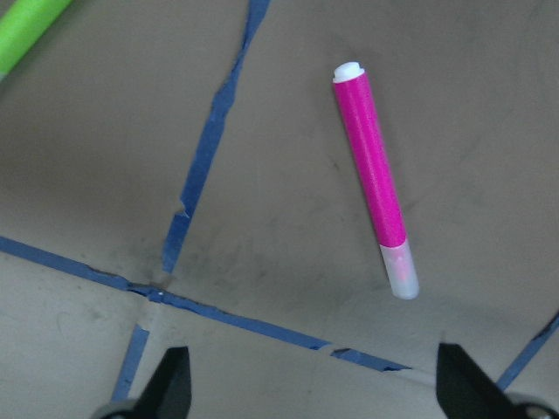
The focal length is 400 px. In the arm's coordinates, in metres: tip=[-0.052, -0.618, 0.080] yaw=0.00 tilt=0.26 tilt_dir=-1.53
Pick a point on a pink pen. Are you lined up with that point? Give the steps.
Pink pen: pixel (352, 87)
Going straight down, the gripper lands at: (300, 262)
Offset right in the image ≈ 0.024 m
Offset up in the image ≈ 0.099 m
Image right, in the arm's axes = (cos(yaw), sin(yaw)) = (cos(0.00), sin(0.00)) = (1.000, 0.000)
Image up, in the arm's axes = (-sin(yaw), cos(yaw)) = (0.000, 1.000)
Move = offset right * image right + offset up * image up = 0.024 * (1.000, 0.000) + 0.099 * (0.000, 1.000) = (0.024, 0.099) m
Goal = tip + move = (-0.052, -0.618) + (0.024, 0.099) = (-0.028, -0.519) m
Distance to move = sqrt(0.024^2 + 0.099^2) = 0.102 m
Lined up (within 0.02 m)? 0.102 >= 0.02, so no
